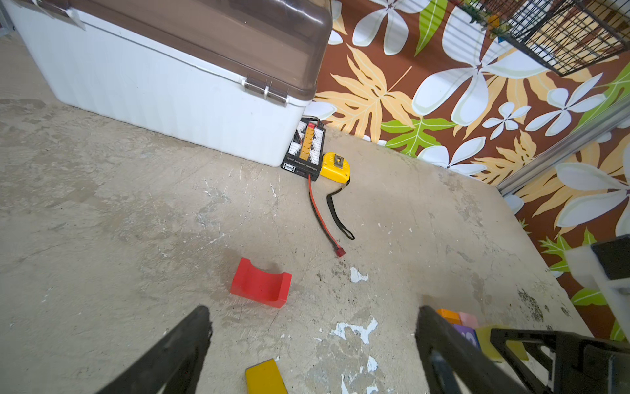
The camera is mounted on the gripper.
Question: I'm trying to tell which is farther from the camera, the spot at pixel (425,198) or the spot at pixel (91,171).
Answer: spot at pixel (425,198)

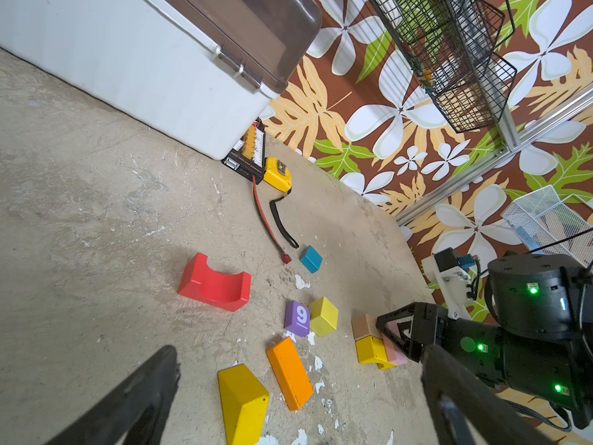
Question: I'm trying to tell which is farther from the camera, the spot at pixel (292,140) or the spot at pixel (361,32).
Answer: spot at pixel (292,140)

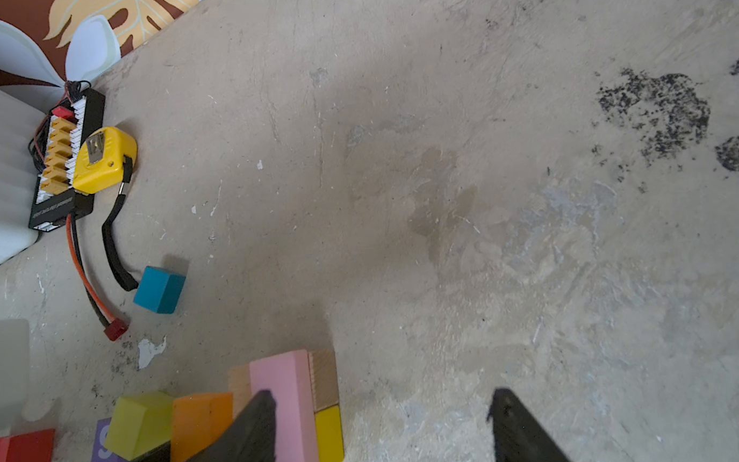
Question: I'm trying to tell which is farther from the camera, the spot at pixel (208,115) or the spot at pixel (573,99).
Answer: spot at pixel (208,115)

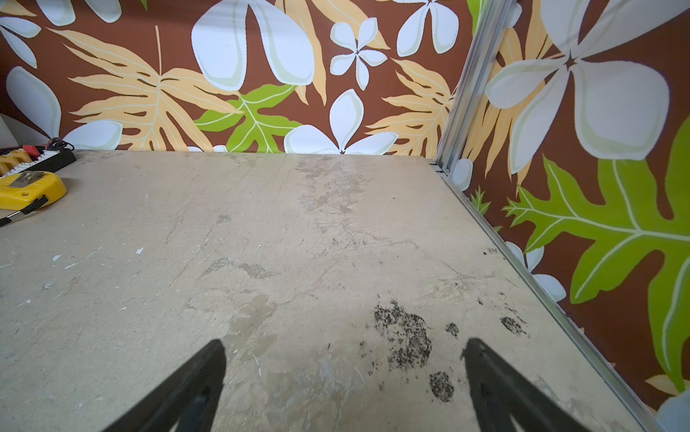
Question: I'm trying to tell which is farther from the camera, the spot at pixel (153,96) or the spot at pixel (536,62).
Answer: spot at pixel (153,96)

